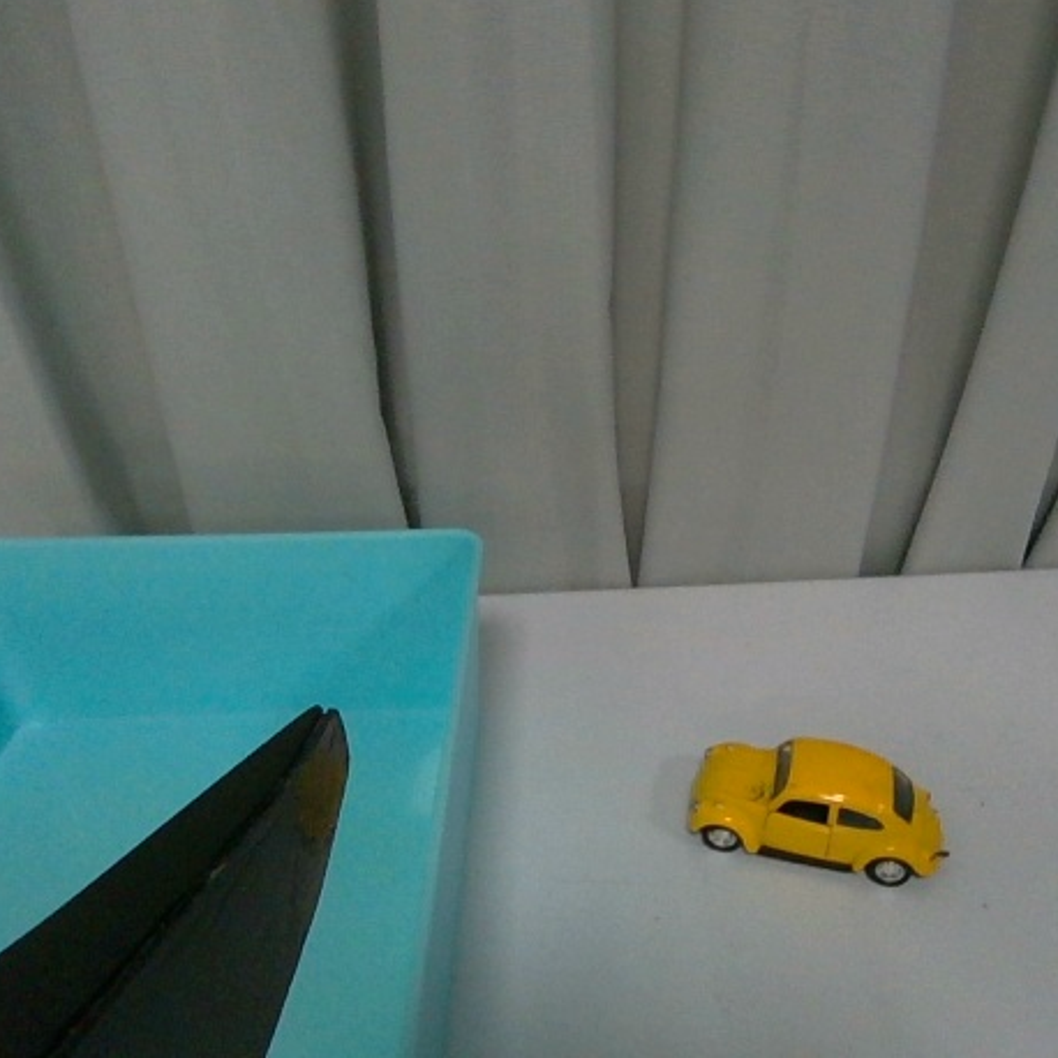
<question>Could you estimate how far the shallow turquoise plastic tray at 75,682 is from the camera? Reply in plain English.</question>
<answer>About 17.4 in from the camera.</answer>
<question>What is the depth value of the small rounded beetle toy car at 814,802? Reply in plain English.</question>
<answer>Maybe 14.7 in.</answer>
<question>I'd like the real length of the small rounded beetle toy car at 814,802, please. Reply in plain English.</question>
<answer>Around 4.1 in, longest side.</answer>
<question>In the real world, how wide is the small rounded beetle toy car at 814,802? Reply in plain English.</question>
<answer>Maybe 2.0 in.</answer>
